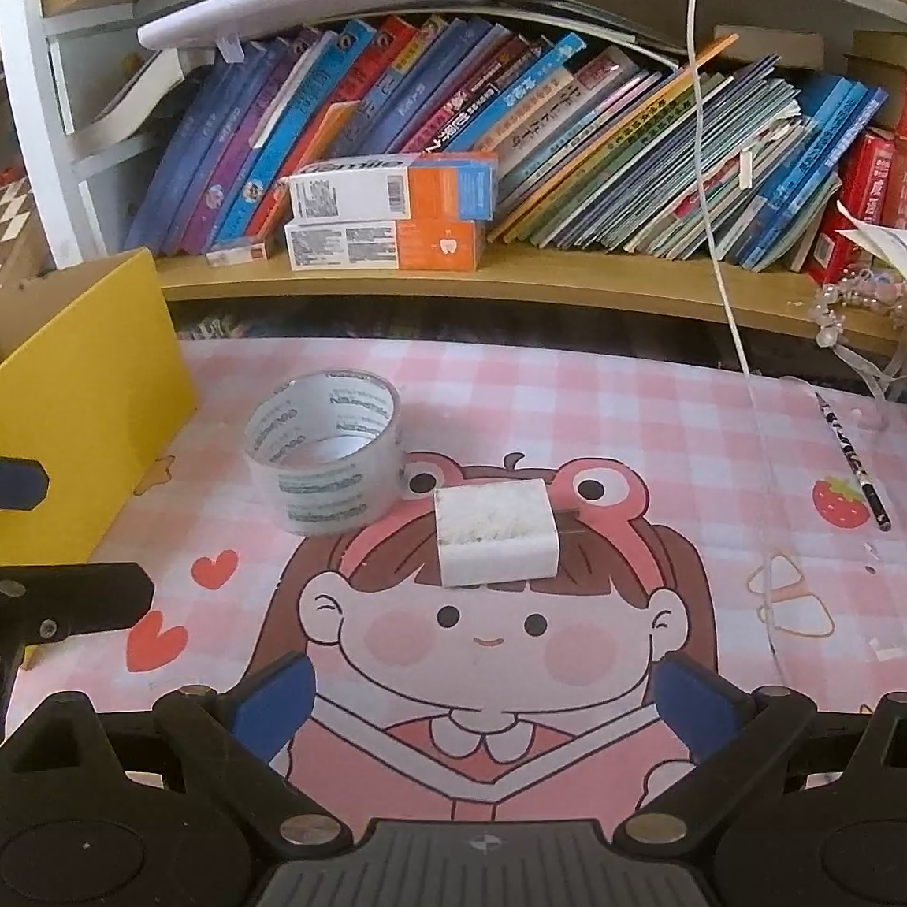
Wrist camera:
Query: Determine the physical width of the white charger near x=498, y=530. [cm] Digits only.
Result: 5.0
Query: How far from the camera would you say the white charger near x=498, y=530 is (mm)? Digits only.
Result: 245
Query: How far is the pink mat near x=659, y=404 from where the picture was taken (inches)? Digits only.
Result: 13.7
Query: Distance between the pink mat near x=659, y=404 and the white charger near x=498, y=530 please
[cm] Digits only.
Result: 16.4
